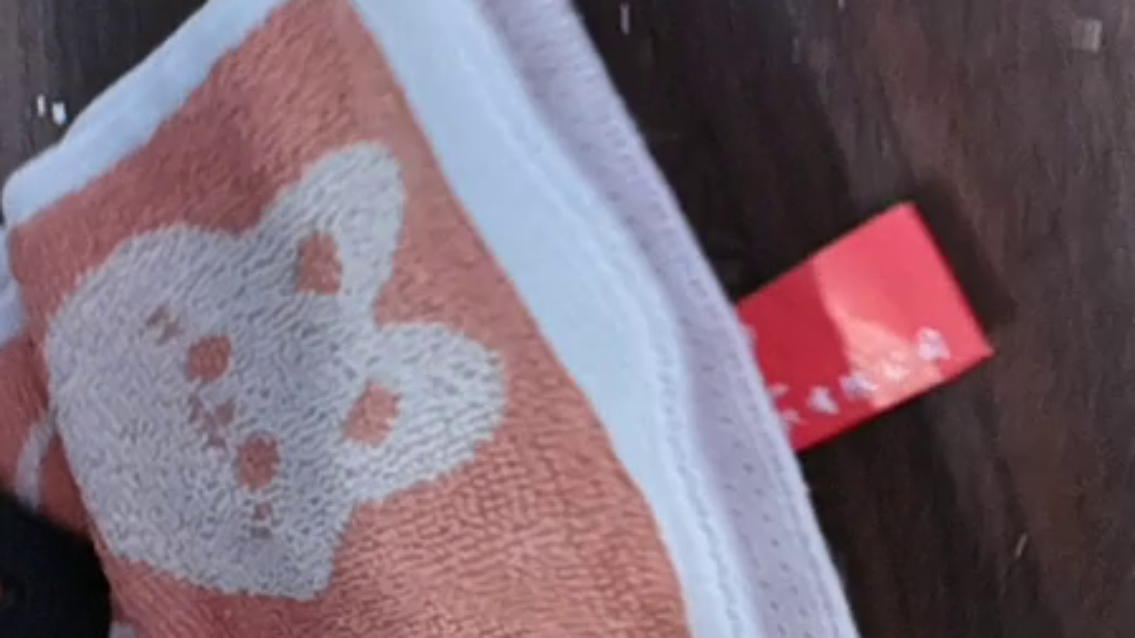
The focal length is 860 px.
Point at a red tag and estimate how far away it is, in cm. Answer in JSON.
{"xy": [867, 325], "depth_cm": 7.6}
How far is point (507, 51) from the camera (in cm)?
7.7
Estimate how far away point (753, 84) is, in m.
0.080
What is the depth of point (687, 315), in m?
0.076
